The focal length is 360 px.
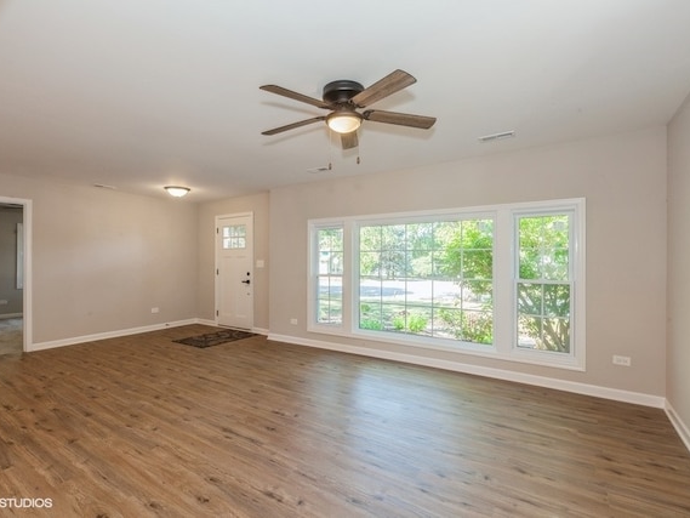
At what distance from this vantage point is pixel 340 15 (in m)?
1.85

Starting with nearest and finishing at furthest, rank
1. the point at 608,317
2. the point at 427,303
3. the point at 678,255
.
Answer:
the point at 678,255, the point at 608,317, the point at 427,303

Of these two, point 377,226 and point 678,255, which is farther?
point 377,226

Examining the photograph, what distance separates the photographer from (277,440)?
8.85 feet

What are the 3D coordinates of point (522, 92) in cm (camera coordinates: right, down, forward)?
(131, -123, 271)

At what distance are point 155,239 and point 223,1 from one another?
20.0 feet

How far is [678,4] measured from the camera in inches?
71.6

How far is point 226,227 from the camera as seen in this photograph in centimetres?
715

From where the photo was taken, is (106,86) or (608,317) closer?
(106,86)

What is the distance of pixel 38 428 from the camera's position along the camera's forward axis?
2.81 m

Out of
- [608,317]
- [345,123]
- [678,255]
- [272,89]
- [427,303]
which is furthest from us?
[427,303]

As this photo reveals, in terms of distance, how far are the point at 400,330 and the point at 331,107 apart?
11.2ft

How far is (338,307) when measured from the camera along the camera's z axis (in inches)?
219

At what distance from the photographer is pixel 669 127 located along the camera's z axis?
329cm

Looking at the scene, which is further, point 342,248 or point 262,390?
point 342,248

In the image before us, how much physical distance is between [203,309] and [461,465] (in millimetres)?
6380

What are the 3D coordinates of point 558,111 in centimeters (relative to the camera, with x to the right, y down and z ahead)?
(177, -123, 304)

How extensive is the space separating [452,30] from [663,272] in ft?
9.99

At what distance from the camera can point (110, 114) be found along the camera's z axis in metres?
3.00

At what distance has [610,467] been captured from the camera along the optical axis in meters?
2.42

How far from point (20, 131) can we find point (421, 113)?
374 centimetres

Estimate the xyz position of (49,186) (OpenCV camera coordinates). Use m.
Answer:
(-4.54, -1.12, 5.41)

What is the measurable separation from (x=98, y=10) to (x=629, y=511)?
3.84 metres
